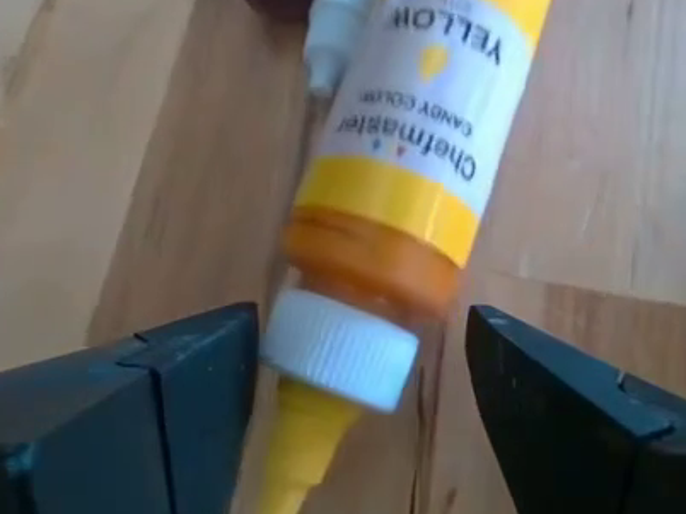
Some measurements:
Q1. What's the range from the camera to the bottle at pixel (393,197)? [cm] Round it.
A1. 9 centimeters.

